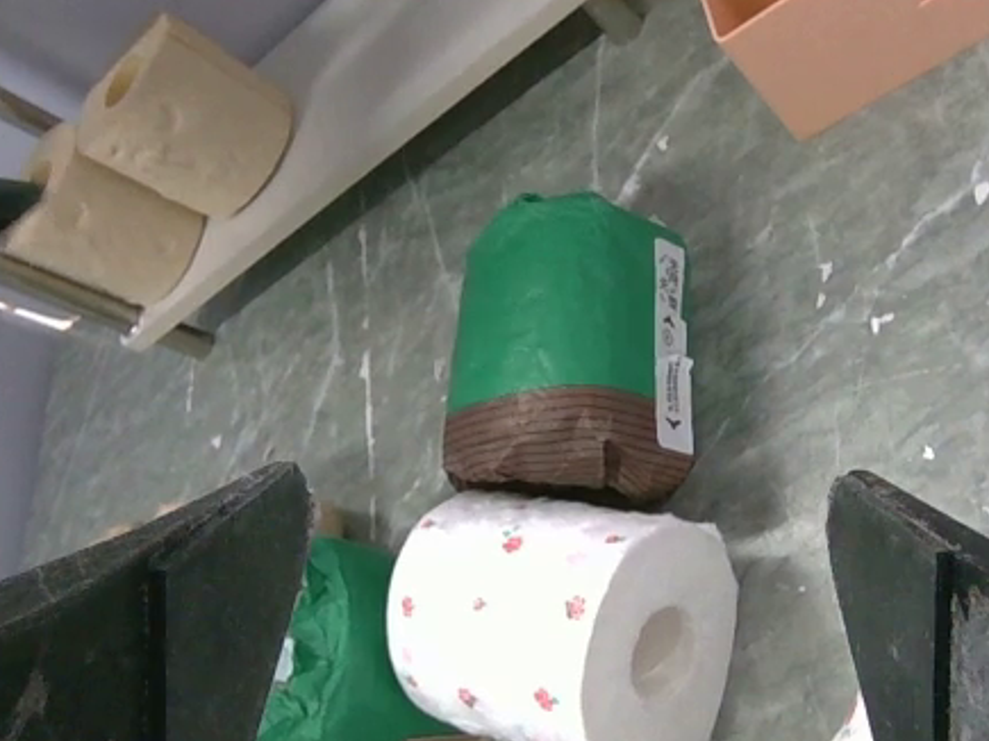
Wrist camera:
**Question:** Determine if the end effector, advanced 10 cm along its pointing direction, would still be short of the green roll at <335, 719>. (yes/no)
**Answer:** No.

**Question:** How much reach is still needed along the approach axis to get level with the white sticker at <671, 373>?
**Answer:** 17.6 cm.

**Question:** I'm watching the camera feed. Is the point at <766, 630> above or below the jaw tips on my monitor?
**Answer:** Below.

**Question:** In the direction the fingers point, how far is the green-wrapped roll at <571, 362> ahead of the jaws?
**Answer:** 16.7 cm.

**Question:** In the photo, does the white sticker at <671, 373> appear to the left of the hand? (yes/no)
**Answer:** No.

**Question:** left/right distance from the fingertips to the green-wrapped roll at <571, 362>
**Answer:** 1.0 cm to the left.

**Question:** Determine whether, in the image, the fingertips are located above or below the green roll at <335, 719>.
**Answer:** Above.

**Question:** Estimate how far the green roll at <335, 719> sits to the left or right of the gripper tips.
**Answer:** 11.1 cm to the left.

